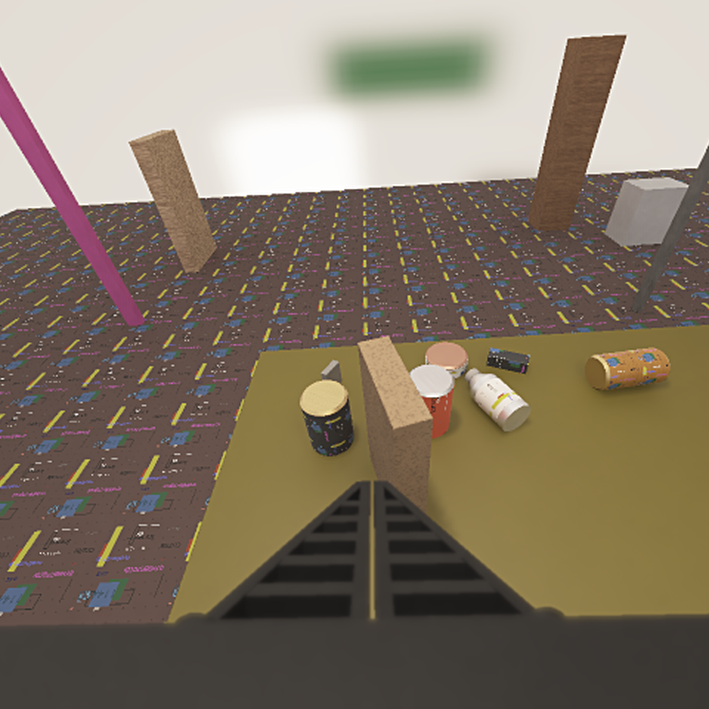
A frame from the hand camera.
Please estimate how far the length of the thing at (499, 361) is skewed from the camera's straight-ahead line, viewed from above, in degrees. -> Approximately 60 deg.
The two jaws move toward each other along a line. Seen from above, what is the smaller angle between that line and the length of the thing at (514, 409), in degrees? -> Approximately 64 deg.
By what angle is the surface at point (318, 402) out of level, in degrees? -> Approximately 0 deg.
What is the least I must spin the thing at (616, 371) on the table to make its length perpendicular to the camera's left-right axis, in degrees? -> Approximately 90 deg.
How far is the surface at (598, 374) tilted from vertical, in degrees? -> Approximately 1 deg.
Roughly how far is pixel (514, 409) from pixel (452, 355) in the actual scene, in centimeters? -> Approximately 18.2 centimeters.
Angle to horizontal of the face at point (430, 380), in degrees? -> Approximately 0 deg.
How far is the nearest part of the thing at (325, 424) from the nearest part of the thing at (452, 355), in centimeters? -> Approximately 20.1 centimeters.
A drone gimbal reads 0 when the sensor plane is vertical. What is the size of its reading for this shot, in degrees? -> Approximately 40 deg.
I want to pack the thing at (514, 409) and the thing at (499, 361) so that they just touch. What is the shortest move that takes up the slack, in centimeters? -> Approximately 5.9 centimeters.
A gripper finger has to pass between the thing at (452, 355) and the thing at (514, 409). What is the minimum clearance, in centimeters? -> Approximately 2.6 centimeters.
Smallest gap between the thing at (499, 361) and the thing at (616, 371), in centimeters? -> Approximately 10.1 centimeters.
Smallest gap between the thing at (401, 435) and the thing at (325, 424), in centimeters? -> Approximately 3.9 centimeters.
